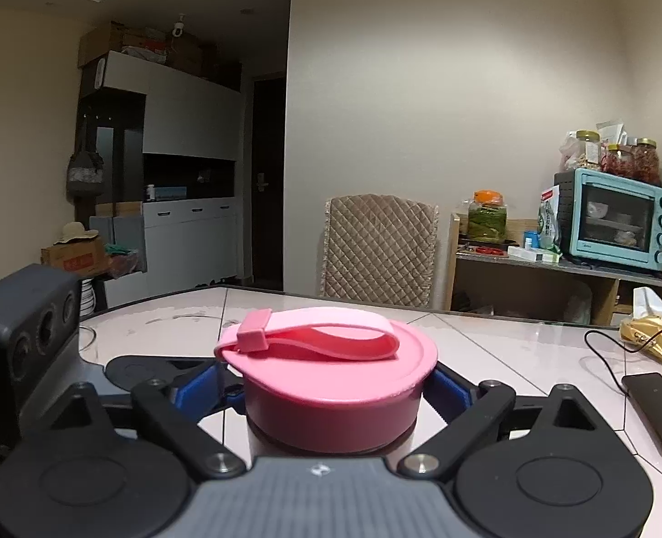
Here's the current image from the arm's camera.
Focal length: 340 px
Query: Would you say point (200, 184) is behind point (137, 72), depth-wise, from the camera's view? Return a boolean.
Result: True
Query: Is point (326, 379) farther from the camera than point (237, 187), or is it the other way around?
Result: Point (237, 187).
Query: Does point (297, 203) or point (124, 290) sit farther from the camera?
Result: Point (124, 290).
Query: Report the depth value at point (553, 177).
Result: Approx. 3.5 feet.
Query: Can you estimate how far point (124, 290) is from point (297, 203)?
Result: Approx. 4.4 feet.
